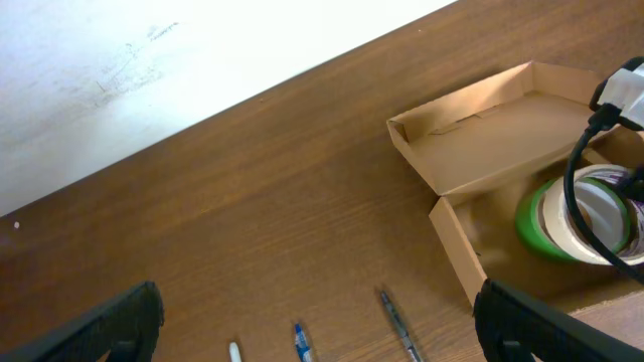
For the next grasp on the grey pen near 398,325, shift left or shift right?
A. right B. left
A
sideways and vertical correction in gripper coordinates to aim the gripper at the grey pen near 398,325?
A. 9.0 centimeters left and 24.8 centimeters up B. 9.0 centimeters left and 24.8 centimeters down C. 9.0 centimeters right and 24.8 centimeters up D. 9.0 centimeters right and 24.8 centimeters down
D
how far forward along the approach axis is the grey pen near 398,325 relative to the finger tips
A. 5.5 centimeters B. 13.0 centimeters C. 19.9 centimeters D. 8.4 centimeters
C
